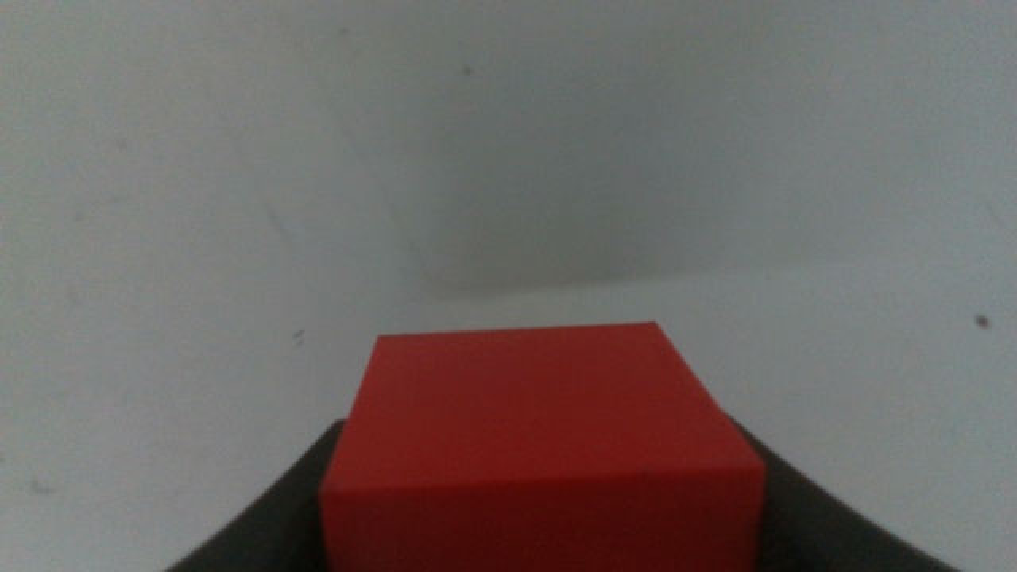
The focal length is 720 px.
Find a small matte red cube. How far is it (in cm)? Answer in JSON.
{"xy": [542, 450], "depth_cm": 9.9}
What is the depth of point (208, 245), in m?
0.174
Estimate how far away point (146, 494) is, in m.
0.183
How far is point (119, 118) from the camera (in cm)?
16.8
